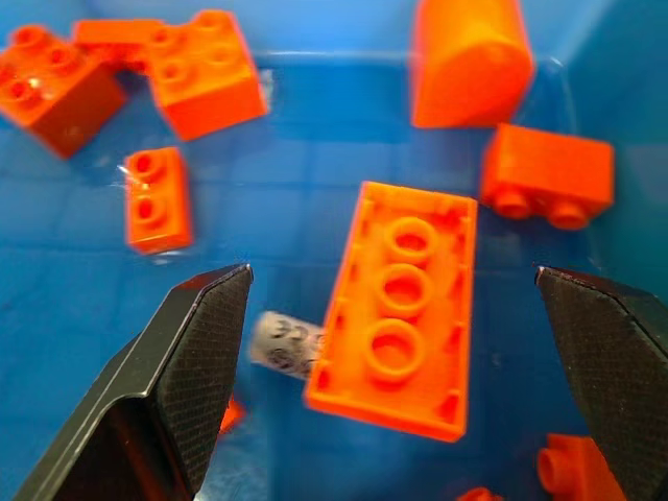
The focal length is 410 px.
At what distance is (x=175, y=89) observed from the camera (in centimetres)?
14.6

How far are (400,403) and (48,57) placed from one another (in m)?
0.172

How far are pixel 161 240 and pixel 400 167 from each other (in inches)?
3.47

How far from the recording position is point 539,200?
12.8 centimetres

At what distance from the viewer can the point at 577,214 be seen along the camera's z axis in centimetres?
12.4

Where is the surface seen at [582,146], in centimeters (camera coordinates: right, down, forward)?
(7.9, -3.2, 12.7)

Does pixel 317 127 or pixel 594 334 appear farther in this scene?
pixel 317 127

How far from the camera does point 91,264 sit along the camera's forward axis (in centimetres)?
14.4

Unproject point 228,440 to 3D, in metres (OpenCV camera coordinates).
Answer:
(-0.029, 0.055, 0.117)

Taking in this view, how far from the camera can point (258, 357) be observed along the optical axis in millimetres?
115

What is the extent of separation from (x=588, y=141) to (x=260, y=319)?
11.6cm

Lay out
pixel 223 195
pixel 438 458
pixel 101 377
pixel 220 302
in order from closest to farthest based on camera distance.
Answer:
pixel 101 377, pixel 220 302, pixel 438 458, pixel 223 195

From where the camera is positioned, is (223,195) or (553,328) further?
(223,195)

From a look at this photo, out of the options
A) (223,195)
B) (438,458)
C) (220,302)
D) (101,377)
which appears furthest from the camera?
(223,195)

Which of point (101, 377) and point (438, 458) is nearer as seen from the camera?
point (101, 377)

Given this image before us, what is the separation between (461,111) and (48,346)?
162 mm

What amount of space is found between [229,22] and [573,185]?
0.436ft

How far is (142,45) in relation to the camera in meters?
0.159

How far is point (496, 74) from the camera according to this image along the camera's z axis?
5.11 inches

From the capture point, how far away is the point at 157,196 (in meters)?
0.142

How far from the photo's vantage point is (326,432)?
0.384 feet

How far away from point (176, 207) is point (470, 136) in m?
0.109

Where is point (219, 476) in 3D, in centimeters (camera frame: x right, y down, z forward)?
(-3.0, 6.3, 11.4)
